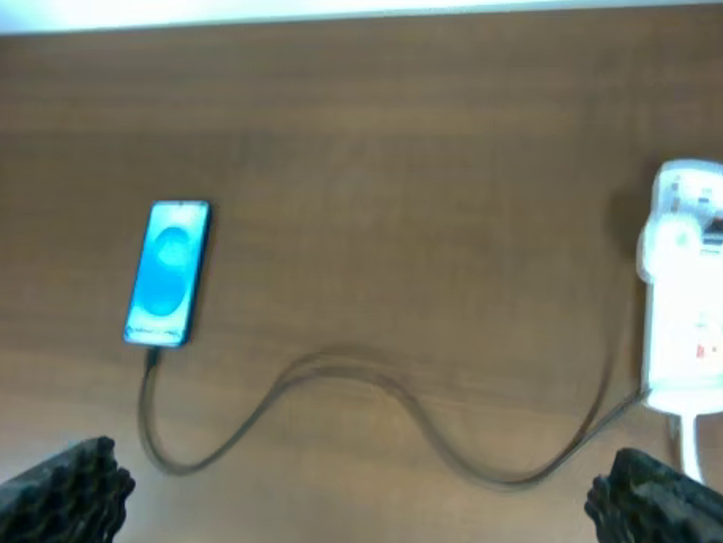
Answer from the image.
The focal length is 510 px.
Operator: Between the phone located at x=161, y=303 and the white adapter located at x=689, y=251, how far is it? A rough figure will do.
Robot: 0.49 m
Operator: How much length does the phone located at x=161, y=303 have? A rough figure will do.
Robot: 0.16 m
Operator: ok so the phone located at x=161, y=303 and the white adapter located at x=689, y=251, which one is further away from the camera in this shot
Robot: the phone
